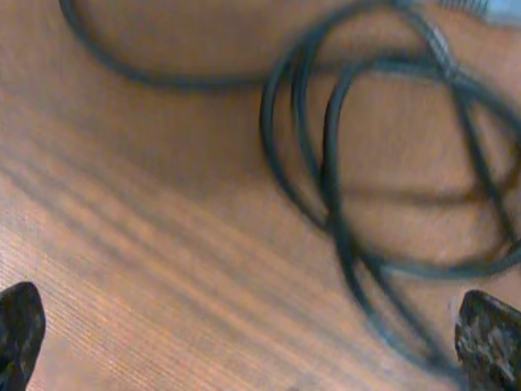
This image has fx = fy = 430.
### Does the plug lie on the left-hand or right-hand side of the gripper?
right

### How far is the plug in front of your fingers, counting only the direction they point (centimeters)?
approximately 15.1 cm

